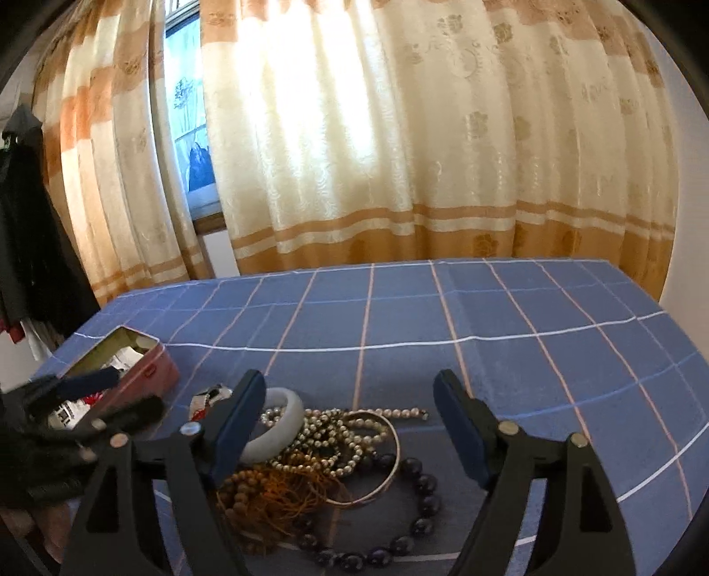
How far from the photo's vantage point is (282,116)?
58.1 centimetres

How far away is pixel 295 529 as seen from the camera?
0.110 metres

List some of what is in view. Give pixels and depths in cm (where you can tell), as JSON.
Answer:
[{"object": "orange tassel", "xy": [252, 483], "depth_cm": 12.6}, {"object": "thin metal bangle", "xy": [392, 465]}, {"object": "white bangle", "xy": [283, 420]}]

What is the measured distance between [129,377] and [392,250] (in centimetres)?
71.5

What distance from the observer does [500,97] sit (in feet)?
1.524

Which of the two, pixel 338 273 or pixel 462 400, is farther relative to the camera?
pixel 338 273

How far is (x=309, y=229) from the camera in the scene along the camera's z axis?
0.739 m

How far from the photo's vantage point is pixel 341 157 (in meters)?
0.656

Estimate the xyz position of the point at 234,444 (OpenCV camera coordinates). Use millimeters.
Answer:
(-36, 46, 74)

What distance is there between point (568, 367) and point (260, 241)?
0.819 m

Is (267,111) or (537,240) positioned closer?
(267,111)

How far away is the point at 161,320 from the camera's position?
383 millimetres

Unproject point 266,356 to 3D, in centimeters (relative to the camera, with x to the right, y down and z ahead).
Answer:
(-8.3, 5.6, 27.3)

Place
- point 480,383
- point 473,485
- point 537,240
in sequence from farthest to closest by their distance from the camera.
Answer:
point 537,240 → point 480,383 → point 473,485

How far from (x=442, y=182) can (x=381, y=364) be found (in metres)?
0.593

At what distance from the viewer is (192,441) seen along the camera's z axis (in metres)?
0.062

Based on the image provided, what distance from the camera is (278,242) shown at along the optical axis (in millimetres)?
725
